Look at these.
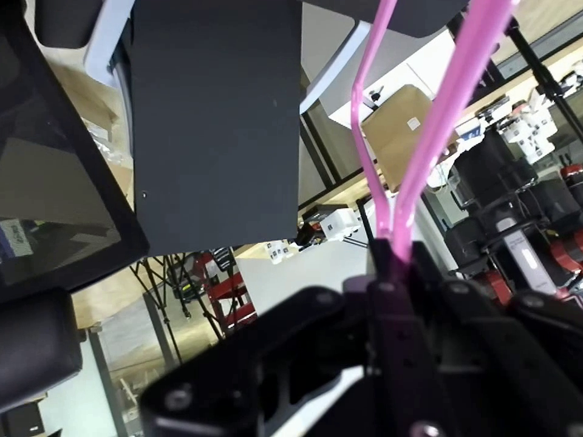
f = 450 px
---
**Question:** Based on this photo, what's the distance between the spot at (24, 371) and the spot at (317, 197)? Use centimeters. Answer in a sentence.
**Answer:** The spot at (24, 371) and the spot at (317, 197) sit about 143.2 cm from each other.

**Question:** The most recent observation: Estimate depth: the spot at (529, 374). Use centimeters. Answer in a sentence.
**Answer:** The distance from the camera to the spot at (529, 374) comes out to 8.3 cm.

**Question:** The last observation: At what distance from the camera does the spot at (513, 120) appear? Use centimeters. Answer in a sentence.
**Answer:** The camera is separated from the spot at (513, 120) by 187.0 cm.

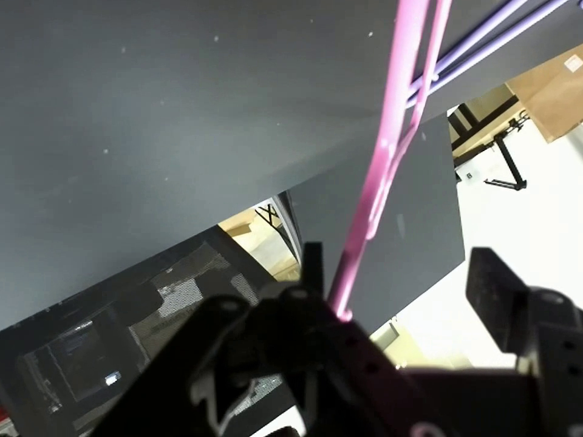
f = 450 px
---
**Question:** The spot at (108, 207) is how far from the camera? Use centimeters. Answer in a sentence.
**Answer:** The estimated depth of the spot at (108, 207) from the camera is 25.0 cm.

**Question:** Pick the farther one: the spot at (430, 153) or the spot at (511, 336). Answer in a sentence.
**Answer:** Of the pair the spot at (430, 153) and the spot at (511, 336), the one farther out is the spot at (430, 153).

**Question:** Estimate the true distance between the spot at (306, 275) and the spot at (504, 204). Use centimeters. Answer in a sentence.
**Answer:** The spot at (306, 275) and the spot at (504, 204) sit about 222.4 cm from each other.

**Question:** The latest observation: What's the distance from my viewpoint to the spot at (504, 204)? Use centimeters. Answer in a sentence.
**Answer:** Seen from the camera, the spot at (504, 204) lies at a depth of 210.7 cm.

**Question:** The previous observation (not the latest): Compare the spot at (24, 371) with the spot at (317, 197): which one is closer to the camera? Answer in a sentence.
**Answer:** In the comparison between the spot at (24, 371) and the spot at (317, 197), the closer to the camera is the spot at (24, 371).

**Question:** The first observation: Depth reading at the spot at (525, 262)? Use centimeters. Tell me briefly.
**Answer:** The spot at (525, 262) is at a depth of 219.8 cm.

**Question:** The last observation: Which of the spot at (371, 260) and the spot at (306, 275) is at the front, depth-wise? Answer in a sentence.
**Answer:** Out of the spot at (371, 260) and the spot at (306, 275), closest to the camera is the spot at (306, 275).

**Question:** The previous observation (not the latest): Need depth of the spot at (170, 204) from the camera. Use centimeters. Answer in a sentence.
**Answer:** The range from the camera to the spot at (170, 204) is 87.0 cm.

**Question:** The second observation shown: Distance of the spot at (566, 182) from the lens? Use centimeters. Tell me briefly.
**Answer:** The spot at (566, 182) sits 194.5 cm from the camera.

